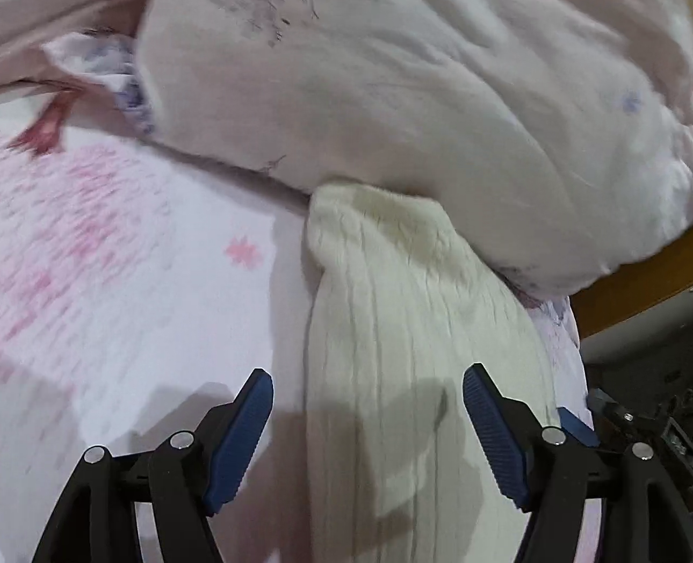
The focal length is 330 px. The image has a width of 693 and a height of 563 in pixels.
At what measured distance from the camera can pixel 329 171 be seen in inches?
6.83

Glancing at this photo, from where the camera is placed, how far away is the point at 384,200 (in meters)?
0.17

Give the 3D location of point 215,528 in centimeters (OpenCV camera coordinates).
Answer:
(-5.4, 9.7, 9.7)

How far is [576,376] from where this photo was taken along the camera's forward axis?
0.41 metres

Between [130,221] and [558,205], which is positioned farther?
[558,205]

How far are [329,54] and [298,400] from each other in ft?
0.51

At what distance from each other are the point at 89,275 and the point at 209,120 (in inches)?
3.68

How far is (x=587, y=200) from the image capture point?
17.2 cm

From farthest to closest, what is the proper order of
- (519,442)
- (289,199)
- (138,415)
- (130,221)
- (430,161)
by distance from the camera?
(289,199)
(430,161)
(130,221)
(138,415)
(519,442)

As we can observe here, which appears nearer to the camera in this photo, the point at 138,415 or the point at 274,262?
the point at 138,415

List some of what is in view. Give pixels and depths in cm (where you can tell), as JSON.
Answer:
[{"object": "pink-and-purple floral bedsheet", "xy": [76, 271]}, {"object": "rumpled pale quilt", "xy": [425, 71], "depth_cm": 12.0}]

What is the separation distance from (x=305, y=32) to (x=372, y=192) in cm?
8.9

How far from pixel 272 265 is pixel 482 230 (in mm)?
139

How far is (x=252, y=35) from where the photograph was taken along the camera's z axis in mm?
108

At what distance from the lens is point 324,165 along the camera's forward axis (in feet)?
0.55

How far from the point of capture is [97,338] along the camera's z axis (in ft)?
0.34

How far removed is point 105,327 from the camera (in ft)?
0.35

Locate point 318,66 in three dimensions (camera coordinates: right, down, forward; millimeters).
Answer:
(-14, -91, 119)
